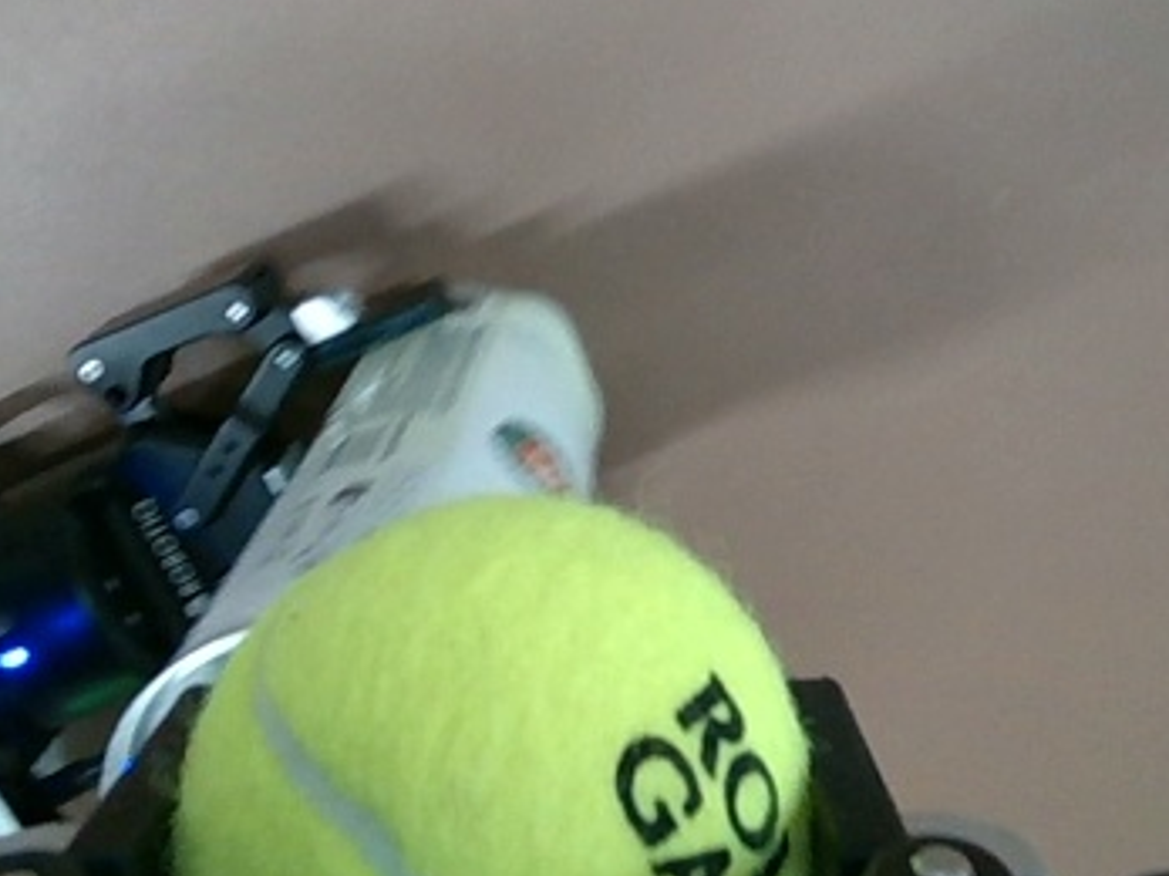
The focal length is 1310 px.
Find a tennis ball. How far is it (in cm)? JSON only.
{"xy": [496, 786], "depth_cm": 11.8}
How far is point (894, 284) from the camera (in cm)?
40.2
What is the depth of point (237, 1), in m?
0.38
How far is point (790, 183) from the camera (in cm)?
39.3
